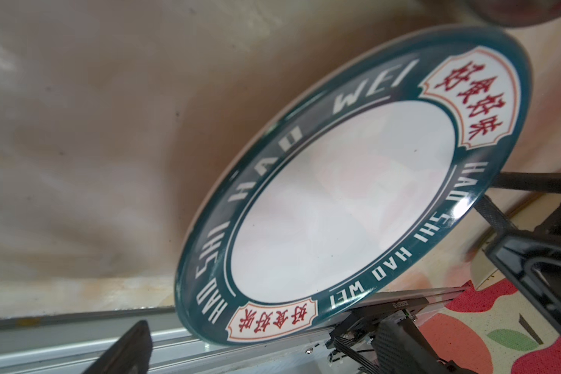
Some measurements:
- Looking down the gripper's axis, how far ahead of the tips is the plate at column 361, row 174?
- ~1.8 in
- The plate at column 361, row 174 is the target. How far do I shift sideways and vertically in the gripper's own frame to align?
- Right by 1.8 in, up by 1.5 in
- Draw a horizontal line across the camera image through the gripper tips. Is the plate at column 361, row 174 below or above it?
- Above
